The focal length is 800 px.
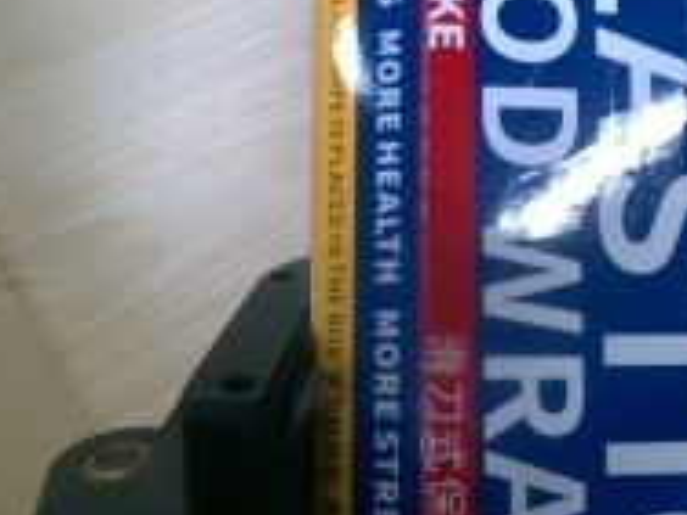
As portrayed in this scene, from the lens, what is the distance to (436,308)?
0.084 metres

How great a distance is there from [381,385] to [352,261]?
0.045 ft

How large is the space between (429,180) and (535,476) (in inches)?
1.31

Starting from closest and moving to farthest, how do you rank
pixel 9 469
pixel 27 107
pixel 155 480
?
1. pixel 155 480
2. pixel 9 469
3. pixel 27 107

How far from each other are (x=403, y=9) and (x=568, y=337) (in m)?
0.040

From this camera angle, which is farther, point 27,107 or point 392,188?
point 27,107

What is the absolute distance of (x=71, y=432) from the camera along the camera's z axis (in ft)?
0.948

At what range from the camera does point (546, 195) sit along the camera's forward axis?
0.276 ft

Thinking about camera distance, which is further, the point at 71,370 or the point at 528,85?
the point at 71,370

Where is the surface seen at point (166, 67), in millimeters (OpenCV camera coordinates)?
(-65, -72, 313)

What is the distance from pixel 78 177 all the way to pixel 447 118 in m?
0.251

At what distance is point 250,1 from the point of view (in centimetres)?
31.4

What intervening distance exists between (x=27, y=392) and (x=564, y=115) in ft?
0.743

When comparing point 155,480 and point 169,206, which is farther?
point 169,206

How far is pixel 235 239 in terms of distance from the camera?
1.044 feet

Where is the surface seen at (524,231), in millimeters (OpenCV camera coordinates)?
(20, -3, 84)

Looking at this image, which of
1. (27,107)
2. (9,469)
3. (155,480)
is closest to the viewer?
(155,480)

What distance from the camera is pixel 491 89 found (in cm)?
8.6

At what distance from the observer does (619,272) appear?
0.270 ft

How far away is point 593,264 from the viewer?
83mm

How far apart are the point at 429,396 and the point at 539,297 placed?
0.051ft

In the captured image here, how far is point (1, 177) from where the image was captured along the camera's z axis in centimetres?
31.0

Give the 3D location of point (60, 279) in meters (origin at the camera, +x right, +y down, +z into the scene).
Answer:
(-0.103, 0.008, 0.313)
